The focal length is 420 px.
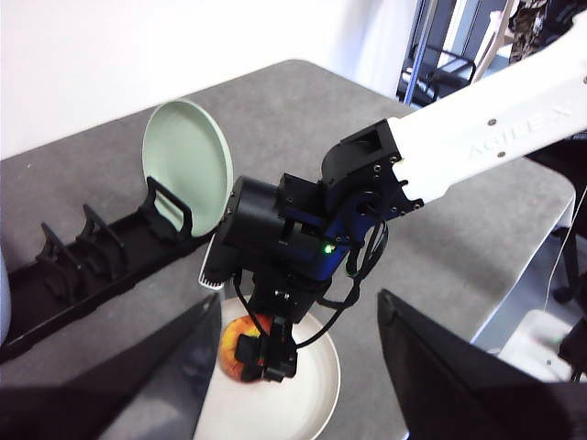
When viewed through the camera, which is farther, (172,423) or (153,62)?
(153,62)

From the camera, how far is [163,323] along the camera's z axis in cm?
53.8

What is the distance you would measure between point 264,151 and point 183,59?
0.997 feet

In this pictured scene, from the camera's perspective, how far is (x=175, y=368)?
9.3 cm

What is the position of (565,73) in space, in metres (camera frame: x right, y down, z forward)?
(0.180, -0.100, 0.284)

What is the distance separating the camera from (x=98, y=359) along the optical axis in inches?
19.54

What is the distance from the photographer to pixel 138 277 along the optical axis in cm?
57.4

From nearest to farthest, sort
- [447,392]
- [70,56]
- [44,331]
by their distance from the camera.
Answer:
[447,392] → [44,331] → [70,56]

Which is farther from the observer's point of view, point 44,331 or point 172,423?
point 44,331

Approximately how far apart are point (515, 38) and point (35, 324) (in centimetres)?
169.1

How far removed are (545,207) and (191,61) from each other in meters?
0.790

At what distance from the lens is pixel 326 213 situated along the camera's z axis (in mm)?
349

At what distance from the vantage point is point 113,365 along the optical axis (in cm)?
8.7

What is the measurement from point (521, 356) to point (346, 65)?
3.555 feet

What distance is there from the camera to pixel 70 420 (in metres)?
0.059

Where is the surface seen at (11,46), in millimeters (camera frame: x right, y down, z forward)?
(-466, -282, 670)

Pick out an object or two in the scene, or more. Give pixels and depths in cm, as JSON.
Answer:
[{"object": "pale green plate", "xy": [188, 165], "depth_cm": 63.1}]

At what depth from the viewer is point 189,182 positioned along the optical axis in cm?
63.4
